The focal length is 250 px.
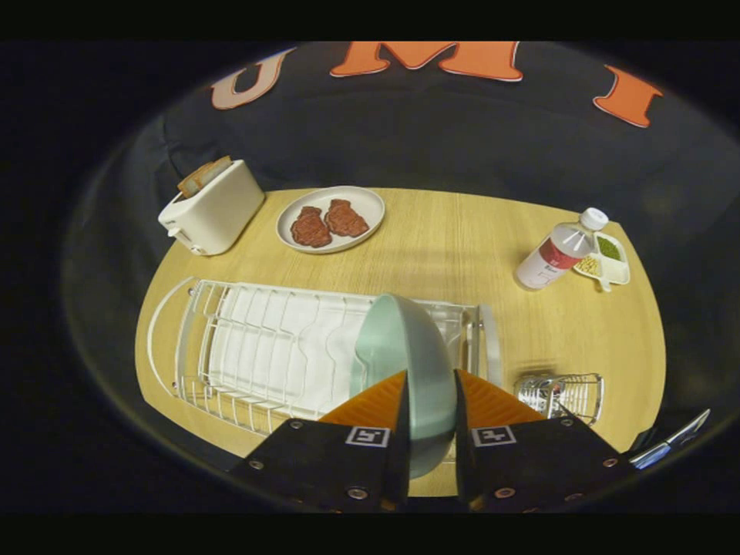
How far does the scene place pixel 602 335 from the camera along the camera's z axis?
0.271 metres

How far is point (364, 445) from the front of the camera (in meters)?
0.067

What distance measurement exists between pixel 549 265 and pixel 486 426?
27.1 cm

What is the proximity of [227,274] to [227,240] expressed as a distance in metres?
0.072

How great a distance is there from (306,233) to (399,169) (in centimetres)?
24.3

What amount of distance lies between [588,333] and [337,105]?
62.9 cm

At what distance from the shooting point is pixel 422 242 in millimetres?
402

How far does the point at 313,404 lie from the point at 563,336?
1.241ft

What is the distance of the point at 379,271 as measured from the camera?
0.383 meters

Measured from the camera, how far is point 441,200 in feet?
1.460

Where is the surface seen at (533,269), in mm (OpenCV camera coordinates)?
(216, -15, 287)

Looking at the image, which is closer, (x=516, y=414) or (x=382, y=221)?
(x=516, y=414)

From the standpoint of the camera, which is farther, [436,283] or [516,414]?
[436,283]

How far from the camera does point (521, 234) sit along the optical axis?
15.24 inches

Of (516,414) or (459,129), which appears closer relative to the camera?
(516,414)

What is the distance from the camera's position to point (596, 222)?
0.550 ft

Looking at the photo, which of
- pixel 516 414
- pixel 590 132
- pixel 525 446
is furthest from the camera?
pixel 590 132

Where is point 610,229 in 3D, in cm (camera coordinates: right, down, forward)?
(53.8, -14.1, 37.2)

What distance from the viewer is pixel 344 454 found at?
6.2 cm

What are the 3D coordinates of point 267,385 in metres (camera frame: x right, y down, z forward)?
(-0.151, 0.166, 0.302)

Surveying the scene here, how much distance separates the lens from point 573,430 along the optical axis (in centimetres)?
5.0

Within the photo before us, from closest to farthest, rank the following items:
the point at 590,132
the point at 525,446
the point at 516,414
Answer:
the point at 525,446 < the point at 516,414 < the point at 590,132

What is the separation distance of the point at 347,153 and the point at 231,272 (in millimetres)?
342
